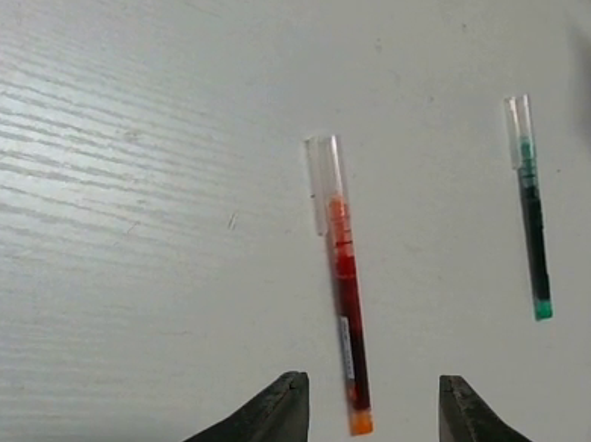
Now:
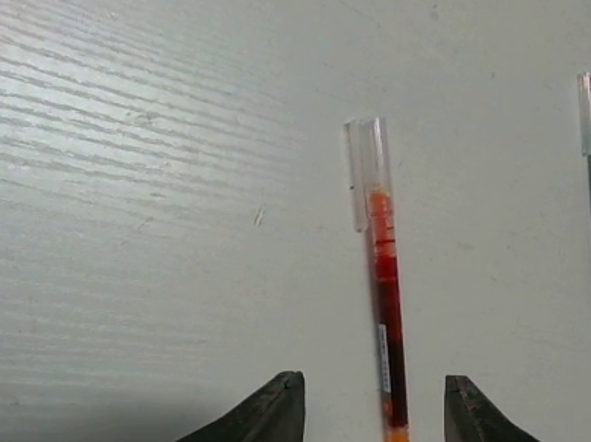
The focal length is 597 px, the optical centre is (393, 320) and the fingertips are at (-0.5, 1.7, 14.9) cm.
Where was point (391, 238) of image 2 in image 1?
[349, 240]
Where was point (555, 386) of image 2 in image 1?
[500, 375]
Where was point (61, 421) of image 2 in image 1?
[62, 404]
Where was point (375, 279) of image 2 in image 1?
[336, 276]
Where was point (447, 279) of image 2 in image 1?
[400, 277]
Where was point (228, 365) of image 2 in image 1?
[208, 354]
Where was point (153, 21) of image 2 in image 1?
[137, 52]
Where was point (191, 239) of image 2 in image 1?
[173, 241]
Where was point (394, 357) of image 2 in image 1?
[356, 347]
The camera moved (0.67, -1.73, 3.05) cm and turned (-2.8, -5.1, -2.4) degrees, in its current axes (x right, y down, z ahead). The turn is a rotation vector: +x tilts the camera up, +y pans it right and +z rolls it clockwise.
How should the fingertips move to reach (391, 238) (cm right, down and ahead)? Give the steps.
In image 1: (349, 240)
Lens distortion: small
With the camera's turn undone = (349, 240) rotated by (2.8, 5.1, 2.4) degrees = (406, 210)
Parallax in y = 210 − 238 = -28 px
Pixels from centre = 210 − 320 = -110 px
Depth = (focal length × move down − pixels from centre × move ahead) ÷ parallax = (597 × (-1.73) − (-110) × 3.05) ÷ (-28) = (-1032.81 − (-335.5)) ÷ (-28) = -697.31 ÷ (-28) = 24.9 cm
Right of the camera = (x − centre x) × depth ÷ focal length = (391 − 393) × 24.9 ÷ 597 = -0.1 cm
Down from the camera = (y − centre y) × depth ÷ focal length = (238 − 320) × 24.9 ÷ 597 = -3.4 cm
Offset = (right, down, depth) − fingertips = (-0.1, -3.4, 24.9) − (-0.5, 1.7, 14.9) = (0.4, -5.1, 10.0) cm
Between the fingers? no
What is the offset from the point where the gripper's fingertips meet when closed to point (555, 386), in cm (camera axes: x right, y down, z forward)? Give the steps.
In image 1: (500, 375)
Lens distortion: small
With the camera's turn undone = (500, 375) rotated by (2.8, 5.1, 2.4) degrees = (554, 352)
Parallax in y = 352 − 386 = -34 px
Pixels from centre = 352 − 320 = 32 px
Depth = (focal length × move down − pixels from centre × move ahead) ÷ parallax = (597 × (-1.73) − 32 × 3.05) ÷ (-34) = (-1032.81 − 97.6) ÷ (-34) = -1130.41 ÷ (-34) = 33.2 cm
Right of the camera = (x − centre x) × depth ÷ focal length = (555 − 393) × 33.2 ÷ 597 = 9.0 cm
Down from the camera = (y − centre y) × depth ÷ focal length = (386 − 320) × 33.2 ÷ 597 = 3.7 cm
Offset = (right, down, depth) − fingertips = (9.0, 3.7, 33.2) − (-0.5, 1.7, 14.9) = (9.5, 2.0, 18.3) cm
Between the fingers? no
